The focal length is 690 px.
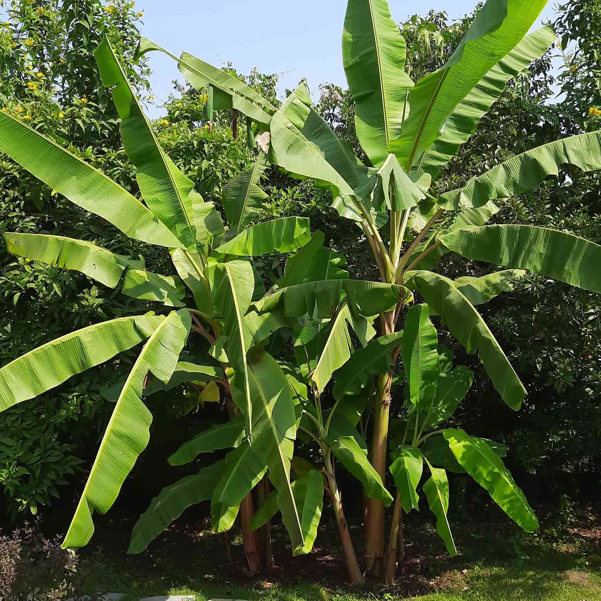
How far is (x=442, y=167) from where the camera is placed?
606 centimetres

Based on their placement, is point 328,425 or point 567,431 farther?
point 567,431

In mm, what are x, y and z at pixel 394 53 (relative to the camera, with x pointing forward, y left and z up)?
(5604, -767, 2006)

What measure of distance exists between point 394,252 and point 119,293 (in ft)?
9.32

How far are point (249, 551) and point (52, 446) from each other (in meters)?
2.08

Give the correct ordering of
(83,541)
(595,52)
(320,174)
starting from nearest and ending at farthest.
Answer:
1. (83,541)
2. (320,174)
3. (595,52)

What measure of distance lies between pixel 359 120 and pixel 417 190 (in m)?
1.27

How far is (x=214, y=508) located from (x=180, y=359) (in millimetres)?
1425

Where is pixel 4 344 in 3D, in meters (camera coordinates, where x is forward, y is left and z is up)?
(6.54, 2.78, -0.41)

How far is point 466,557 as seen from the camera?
6.96m

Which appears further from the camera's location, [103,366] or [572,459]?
[572,459]

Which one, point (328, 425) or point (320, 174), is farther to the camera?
point (328, 425)

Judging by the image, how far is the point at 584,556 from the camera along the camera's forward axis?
683 centimetres

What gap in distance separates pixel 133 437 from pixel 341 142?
9.93 ft

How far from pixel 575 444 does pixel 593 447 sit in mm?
209

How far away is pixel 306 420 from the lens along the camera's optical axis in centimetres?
601

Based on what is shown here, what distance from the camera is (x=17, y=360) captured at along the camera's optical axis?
4.61m

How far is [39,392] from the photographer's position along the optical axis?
4.62 meters

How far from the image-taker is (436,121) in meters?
5.18

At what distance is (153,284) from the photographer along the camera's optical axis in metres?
5.52

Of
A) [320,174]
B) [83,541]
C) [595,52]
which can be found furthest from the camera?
[595,52]

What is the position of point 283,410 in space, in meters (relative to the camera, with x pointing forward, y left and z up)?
(4.83, 0.12, -0.76)

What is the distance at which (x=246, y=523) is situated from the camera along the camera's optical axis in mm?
6467
